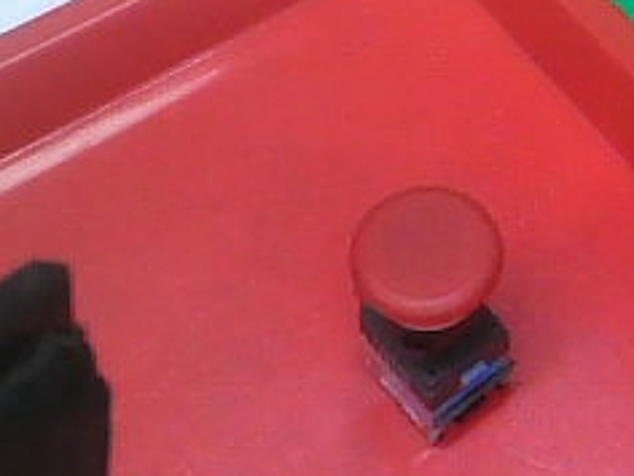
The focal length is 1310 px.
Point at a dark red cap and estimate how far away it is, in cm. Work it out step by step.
Location: (428, 251)
Opposite edges: (353, 259), (501, 259)
Size in pixels = 501 - 353 = 148 px
Real size: about 3.6 cm
Distance = focal length * real size / size in pixels = 1310 * 3.6 / 148 = 31.9 cm
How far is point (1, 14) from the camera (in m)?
0.47
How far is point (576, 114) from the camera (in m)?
0.44
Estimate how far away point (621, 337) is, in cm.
39.0
